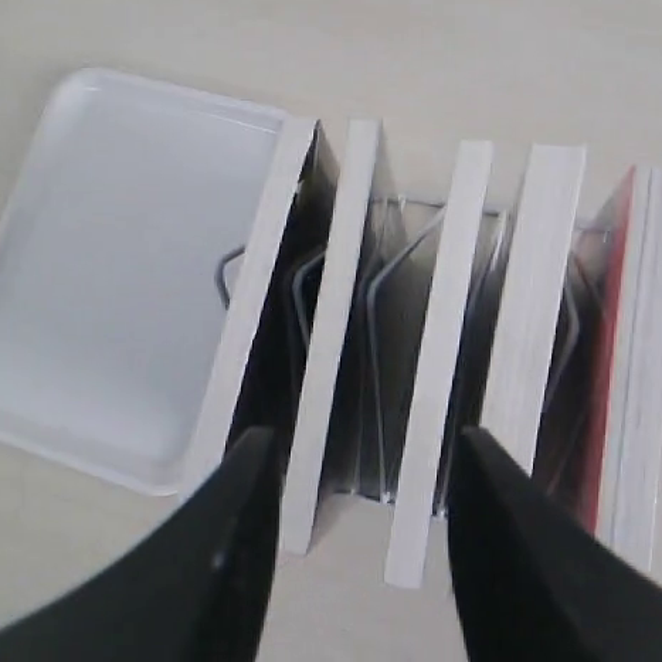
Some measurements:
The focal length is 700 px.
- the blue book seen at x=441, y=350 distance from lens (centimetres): 22.1
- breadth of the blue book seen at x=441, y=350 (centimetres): 1.2
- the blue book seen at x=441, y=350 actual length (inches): 5.6
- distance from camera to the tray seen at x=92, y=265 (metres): 0.471
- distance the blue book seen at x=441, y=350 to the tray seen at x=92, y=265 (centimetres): 32.8
